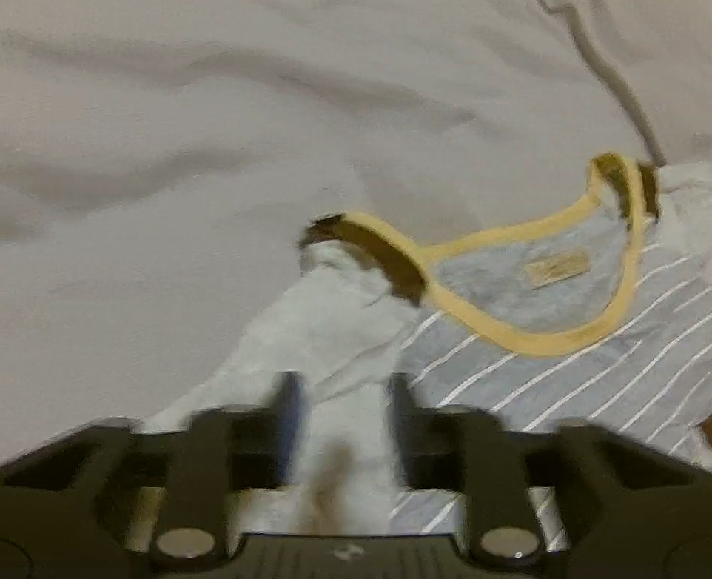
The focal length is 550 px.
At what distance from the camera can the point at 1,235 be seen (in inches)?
7.02

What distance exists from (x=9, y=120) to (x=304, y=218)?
0.135 metres

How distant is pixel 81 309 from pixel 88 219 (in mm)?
37

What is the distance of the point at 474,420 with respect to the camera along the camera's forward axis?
0.104 m

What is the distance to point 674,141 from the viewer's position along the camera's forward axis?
404 millimetres

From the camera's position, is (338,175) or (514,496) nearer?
(514,496)

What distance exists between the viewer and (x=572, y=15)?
42.7cm

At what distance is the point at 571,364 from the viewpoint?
10.79 inches

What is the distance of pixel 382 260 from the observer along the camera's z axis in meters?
0.235

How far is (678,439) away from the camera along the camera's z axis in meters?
0.293

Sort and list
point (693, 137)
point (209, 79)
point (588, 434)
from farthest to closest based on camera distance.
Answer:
1. point (693, 137)
2. point (209, 79)
3. point (588, 434)

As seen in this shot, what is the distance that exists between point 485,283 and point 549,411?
0.071 meters

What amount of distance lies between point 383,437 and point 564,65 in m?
0.344

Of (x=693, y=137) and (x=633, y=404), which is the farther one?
(x=693, y=137)

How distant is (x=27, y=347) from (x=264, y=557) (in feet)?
0.495

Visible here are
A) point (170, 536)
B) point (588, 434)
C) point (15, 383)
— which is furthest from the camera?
point (15, 383)

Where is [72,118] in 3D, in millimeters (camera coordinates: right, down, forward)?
(-118, -70, 201)

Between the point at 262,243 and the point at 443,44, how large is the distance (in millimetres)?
200

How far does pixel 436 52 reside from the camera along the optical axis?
1.070ft

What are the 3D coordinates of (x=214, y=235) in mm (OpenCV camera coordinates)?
(-57, -22, 219)

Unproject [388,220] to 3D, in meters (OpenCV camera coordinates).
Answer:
(0.015, -0.032, 0.257)

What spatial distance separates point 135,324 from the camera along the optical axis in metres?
0.192

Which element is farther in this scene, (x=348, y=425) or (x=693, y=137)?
(x=693, y=137)
